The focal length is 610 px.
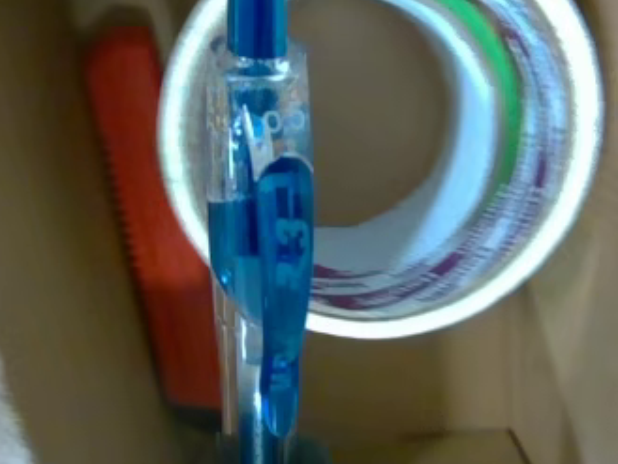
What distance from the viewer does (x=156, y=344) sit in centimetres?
22.0

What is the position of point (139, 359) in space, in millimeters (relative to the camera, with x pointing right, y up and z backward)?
(-62, -46, -217)

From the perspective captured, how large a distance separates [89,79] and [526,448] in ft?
0.707

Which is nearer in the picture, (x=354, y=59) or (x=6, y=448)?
(x=354, y=59)

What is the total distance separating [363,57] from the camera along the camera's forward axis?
0.197 meters

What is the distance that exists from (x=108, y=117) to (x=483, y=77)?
11.9 centimetres

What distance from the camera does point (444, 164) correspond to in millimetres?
207

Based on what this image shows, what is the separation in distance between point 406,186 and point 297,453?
0.457 ft

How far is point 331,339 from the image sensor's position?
0.755ft

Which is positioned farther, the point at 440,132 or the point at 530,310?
the point at 530,310

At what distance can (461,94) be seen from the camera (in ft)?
0.658

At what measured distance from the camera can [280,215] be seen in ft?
0.241

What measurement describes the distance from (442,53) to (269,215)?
0.468 feet

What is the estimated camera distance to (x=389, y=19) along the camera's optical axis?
19.3 cm

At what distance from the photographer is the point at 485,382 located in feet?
0.780

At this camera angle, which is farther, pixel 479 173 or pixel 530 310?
pixel 530 310

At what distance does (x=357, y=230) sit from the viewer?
0.211 meters

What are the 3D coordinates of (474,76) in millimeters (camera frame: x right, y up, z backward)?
(50, 48, -192)

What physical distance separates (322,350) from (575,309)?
0.306 ft

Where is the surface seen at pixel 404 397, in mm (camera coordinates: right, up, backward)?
(37, -64, -240)

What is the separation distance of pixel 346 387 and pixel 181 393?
6.4 centimetres
